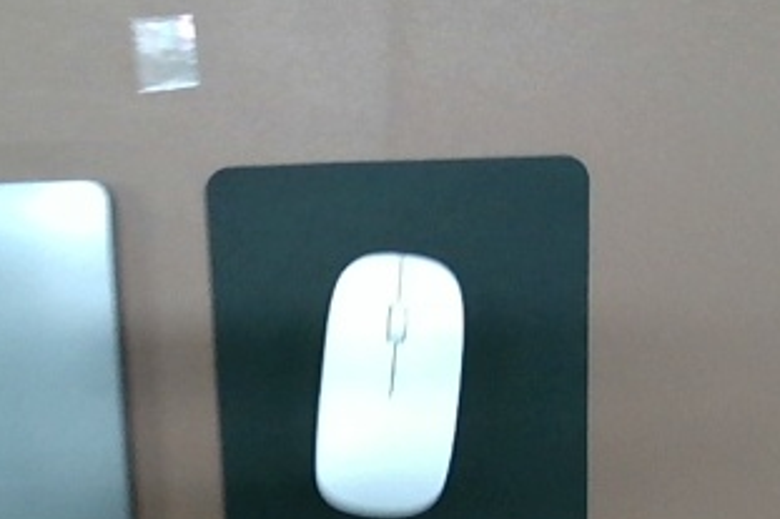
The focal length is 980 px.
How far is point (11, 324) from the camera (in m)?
0.406
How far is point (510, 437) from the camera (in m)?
0.435
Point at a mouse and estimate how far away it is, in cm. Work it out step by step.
Position in the image: (392, 329)
Edge pixels: (377, 518), (401, 253)
Span in pixels = √((401 − 377)² + (518 − 253)²) = 266 px
True span ≈ 11.9 cm
Distance from the camera = focal length × true span ÷ span in pixels = 980 × 11.9 ÷ 266 = 43.8 cm
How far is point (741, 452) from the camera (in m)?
0.443
